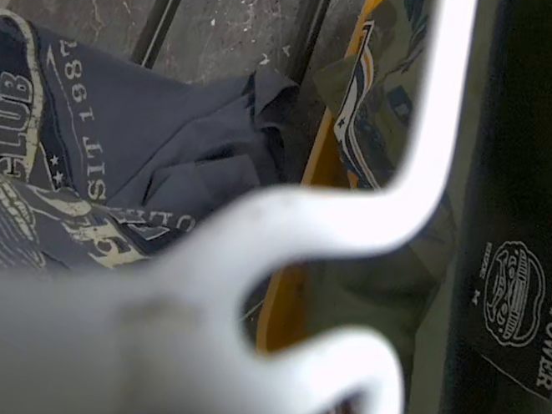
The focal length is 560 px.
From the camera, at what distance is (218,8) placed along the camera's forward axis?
577 millimetres

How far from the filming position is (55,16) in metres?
0.638

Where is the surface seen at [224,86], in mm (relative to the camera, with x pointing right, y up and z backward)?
(-47, 112, -539)

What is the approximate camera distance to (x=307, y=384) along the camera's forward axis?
0.243 feet

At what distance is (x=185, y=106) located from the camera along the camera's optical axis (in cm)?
52.3

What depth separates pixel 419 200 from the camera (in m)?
0.075

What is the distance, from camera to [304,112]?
528 mm

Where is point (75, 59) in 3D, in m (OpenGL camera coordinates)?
(-0.148, 0.107, -0.432)

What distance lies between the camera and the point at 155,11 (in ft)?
1.939

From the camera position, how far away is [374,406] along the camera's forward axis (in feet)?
0.245

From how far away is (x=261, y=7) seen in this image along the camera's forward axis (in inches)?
22.16

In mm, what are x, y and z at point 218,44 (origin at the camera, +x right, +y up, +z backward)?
(-57, 159, -569)
